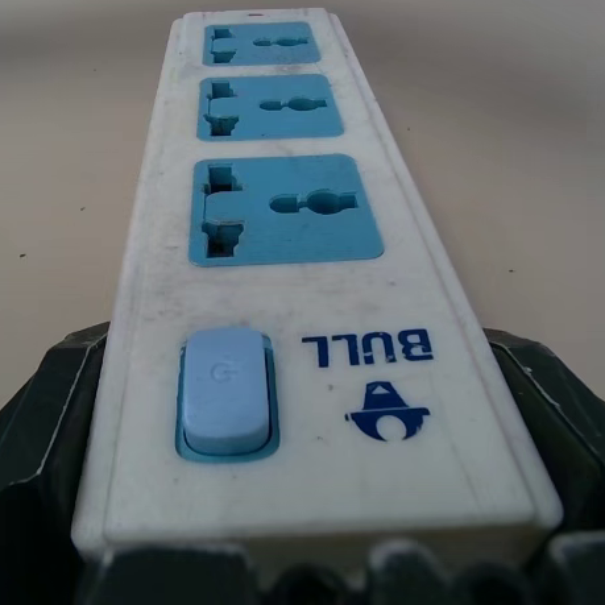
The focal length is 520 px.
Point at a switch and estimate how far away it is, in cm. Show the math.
Location: (224, 380)
Edges: (225, 327), (225, 455)
Apparent size = 455 - 327 = 128 px
Real size ~ 1.7 cm
Distance = focal length * real size / apparent size = 520 * 1.7 / 128 = 6.9 cm
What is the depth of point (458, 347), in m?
0.071
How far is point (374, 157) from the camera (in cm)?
10.7
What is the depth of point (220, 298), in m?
0.078
